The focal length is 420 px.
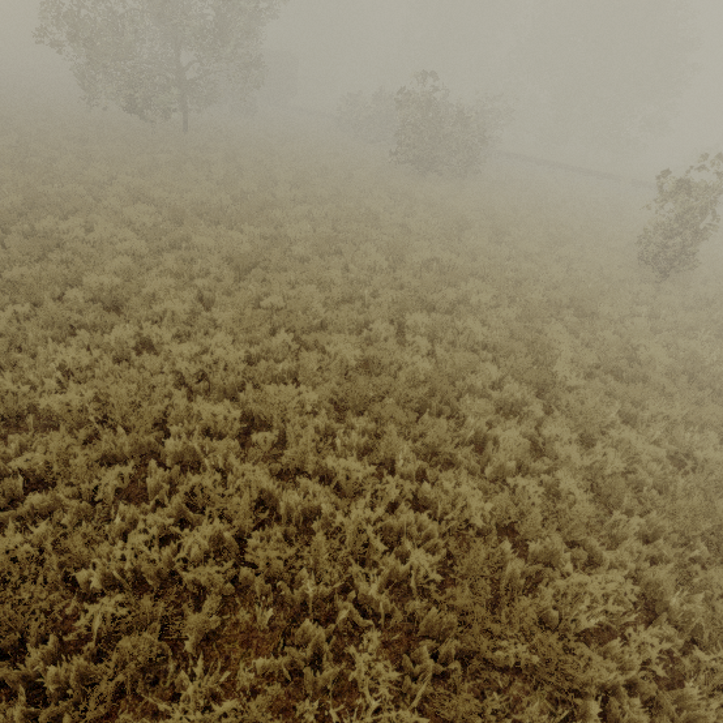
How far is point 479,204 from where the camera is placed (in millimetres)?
17564

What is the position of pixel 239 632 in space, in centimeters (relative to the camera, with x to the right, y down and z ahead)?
(-114, 249, 390)

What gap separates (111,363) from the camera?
19.9 feet

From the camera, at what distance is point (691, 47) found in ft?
94.7

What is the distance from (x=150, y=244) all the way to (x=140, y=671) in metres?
8.99

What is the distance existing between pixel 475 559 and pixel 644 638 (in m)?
1.60

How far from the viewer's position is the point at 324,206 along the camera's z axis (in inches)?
587

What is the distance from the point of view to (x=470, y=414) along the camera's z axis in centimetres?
648

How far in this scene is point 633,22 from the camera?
28857 millimetres

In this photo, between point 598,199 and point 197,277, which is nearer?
point 197,277

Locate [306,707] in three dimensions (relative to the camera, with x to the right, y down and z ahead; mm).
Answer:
(-447, 2734, 3379)

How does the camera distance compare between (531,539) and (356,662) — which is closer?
(356,662)

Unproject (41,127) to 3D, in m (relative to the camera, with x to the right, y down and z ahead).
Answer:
(-16.20, -11.84, 20.08)

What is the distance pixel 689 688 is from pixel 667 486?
2888 mm

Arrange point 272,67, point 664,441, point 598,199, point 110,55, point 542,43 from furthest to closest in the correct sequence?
point 272,67
point 542,43
point 598,199
point 110,55
point 664,441

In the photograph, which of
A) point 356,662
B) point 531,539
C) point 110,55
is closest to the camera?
point 356,662

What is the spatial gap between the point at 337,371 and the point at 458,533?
3155mm

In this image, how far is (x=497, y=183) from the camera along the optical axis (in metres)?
22.8

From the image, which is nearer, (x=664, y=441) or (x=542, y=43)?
(x=664, y=441)
